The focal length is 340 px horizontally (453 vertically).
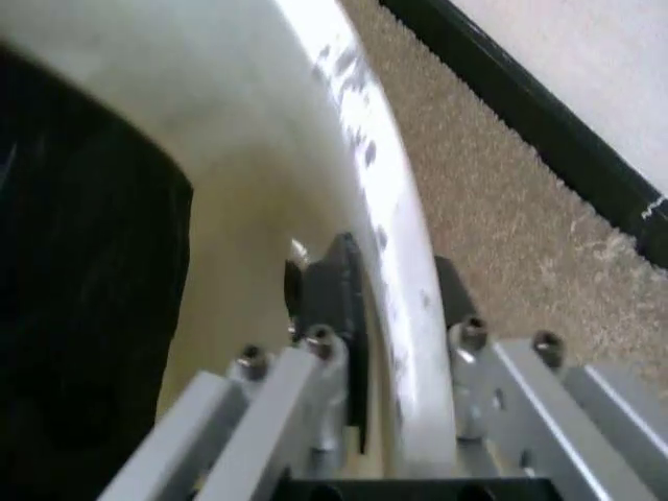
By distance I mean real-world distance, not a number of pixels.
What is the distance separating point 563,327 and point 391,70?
0.251m

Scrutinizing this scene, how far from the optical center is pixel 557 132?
293mm

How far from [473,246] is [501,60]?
12.8 centimetres

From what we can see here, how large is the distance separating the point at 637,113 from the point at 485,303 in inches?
6.10

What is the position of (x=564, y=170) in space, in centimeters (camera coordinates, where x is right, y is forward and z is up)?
(22.0, 31.2, 5.7)

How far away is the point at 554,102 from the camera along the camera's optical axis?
10.99 inches

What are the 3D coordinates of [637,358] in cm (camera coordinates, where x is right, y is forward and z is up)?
(27.3, 29.4, -7.1)

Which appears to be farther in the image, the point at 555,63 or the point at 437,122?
the point at 437,122

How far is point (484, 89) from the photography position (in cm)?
32.7

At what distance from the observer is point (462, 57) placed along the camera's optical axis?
0.325 m

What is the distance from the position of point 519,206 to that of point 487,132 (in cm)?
6.3

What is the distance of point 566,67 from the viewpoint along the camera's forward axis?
10.08 inches

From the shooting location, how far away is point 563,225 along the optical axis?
31.5 centimetres

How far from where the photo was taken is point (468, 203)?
13.03 inches

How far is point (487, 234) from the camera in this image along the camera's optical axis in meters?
0.325

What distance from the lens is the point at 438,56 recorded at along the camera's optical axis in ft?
1.133

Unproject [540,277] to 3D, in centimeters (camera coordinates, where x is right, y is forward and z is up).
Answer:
(19.9, 31.4, -1.8)

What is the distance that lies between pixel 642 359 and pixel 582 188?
0.124 metres

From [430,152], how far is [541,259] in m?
0.129
